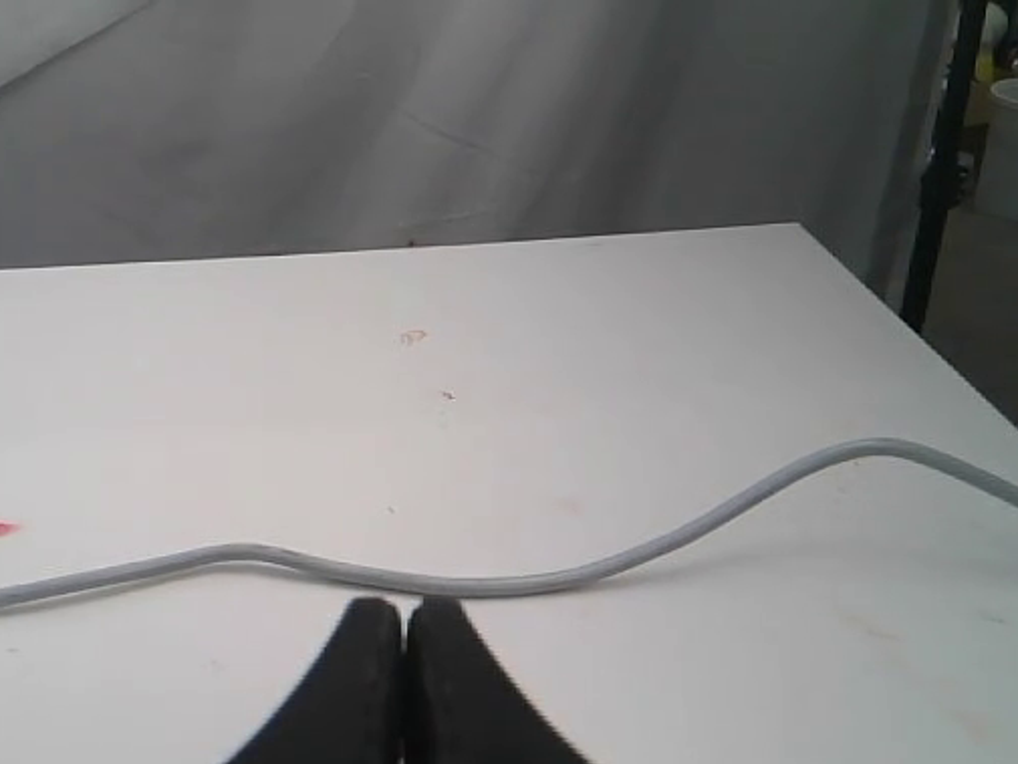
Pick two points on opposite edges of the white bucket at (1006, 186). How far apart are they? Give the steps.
Physical size ≈ 35.6 cm
Opposite edges: (1005, 81), (1005, 216)
Size in the image = 216 − 81 = 135 px
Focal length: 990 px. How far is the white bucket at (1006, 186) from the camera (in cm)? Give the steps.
Distance = focal length × physical size ÷ size in the image = 990 × 35.6 ÷ 135 = 261.1 cm
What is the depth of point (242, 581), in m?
0.407
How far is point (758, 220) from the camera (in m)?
1.028
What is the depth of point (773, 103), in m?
0.960
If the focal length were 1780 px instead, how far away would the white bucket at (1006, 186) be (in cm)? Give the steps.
Distance = focal length × physical size ÷ size in the image = 1780 × 35.6 ÷ 135 = 469.4 cm
